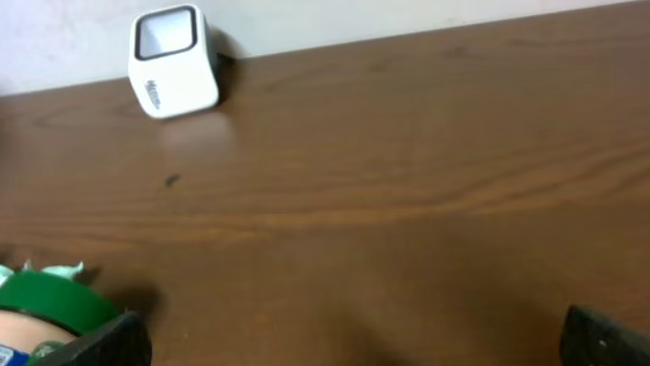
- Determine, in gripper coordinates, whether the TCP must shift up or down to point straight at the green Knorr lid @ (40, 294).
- It's down.
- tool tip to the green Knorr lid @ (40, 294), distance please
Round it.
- 20 cm in a straight line.
